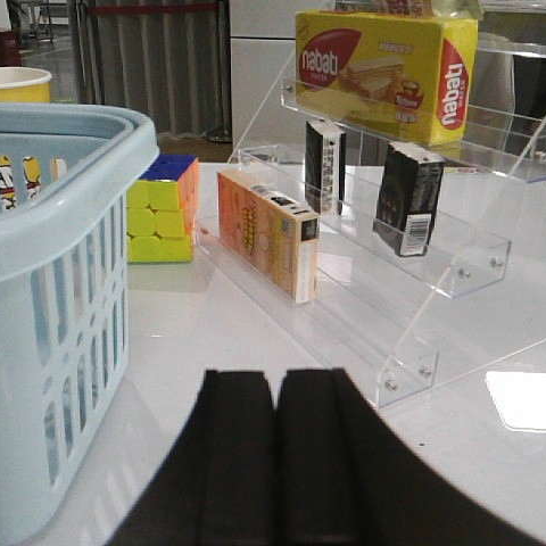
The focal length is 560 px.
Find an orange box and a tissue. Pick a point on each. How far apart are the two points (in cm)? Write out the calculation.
Orange box: at (269, 234), depth: about 51.1 cm
Tissue: at (408, 199), depth: about 40.5 cm
Difference across the image: about 10.2 cm
Depth difference = 51.1 - 40.5 = 10.6 cm
Total distance = sqrt(difference across the image^2 + depth difference^2) = sqrt(10.2^2 + 10.6^2) = 14.7 cm
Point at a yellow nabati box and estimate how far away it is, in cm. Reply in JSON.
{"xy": [382, 67], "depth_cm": 46.3}
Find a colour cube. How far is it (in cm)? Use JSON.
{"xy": [163, 211], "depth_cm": 55.1}
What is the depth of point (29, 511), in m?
0.276
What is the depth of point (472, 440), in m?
0.360
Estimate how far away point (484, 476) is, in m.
0.335
